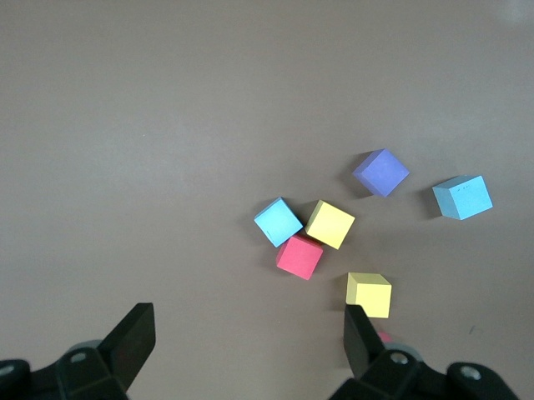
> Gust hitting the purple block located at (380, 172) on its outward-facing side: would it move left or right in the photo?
Left
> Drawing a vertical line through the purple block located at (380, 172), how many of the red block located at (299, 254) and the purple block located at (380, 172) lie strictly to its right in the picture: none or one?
None
